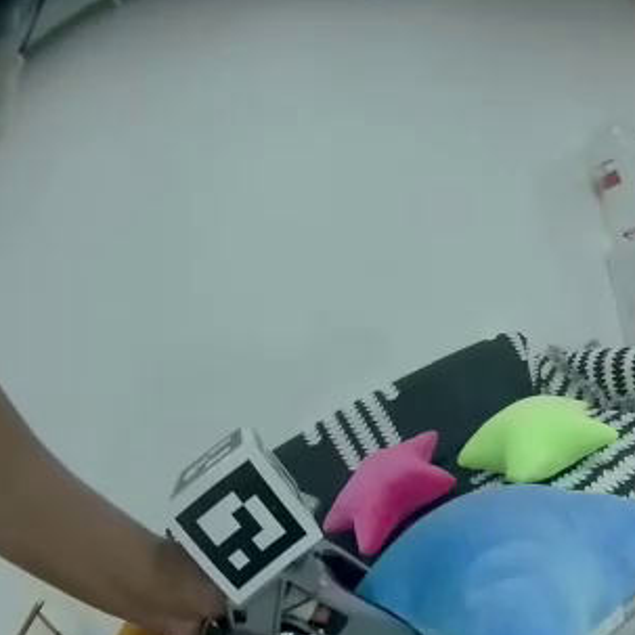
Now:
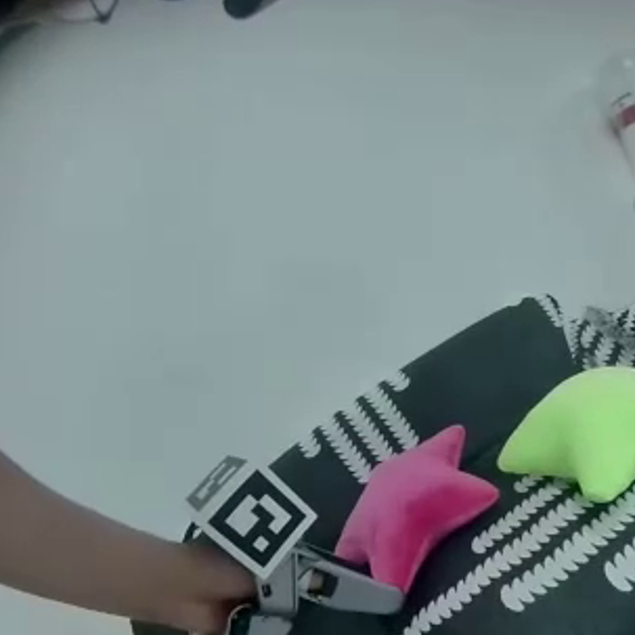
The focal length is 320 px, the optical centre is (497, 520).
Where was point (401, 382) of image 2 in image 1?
[392, 393]
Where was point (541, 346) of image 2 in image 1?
[506, 374]
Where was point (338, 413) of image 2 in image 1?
[338, 412]
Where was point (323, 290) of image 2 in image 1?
[336, 311]
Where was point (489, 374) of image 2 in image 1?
[462, 393]
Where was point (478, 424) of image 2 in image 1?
[449, 431]
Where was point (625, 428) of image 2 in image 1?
[542, 439]
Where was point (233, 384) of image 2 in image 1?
[254, 378]
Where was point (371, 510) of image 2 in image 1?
[358, 490]
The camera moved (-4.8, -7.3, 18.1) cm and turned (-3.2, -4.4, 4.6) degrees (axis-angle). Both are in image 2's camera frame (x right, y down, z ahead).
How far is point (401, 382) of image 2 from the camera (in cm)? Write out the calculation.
Same point in image 1: (392, 393)
Lens distortion: too large to triangulate
Estimated depth ≈ 72.8 cm
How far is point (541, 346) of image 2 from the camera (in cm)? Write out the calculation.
Same point in image 1: (506, 374)
Lens distortion: too large to triangulate
Estimated depth ≈ 79.8 cm
